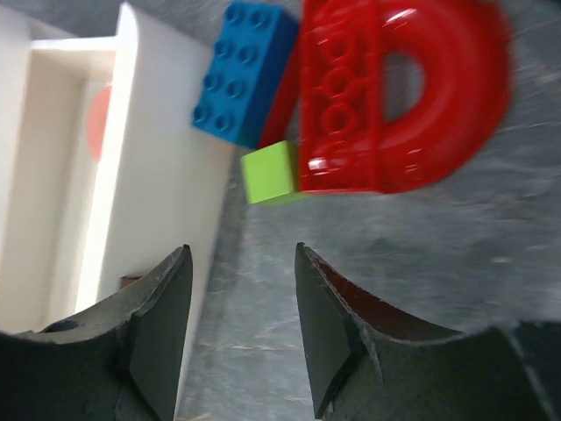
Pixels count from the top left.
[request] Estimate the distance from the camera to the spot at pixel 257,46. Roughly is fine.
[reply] Approximately 7 inches.
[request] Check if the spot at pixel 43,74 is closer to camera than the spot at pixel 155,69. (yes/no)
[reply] no
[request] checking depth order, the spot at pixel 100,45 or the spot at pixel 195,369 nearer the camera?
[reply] Pretty sure it's the spot at pixel 100,45.
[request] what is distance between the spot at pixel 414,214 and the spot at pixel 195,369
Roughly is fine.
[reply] 6 inches
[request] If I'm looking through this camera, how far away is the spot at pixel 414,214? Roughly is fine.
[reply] Close to 7 inches.
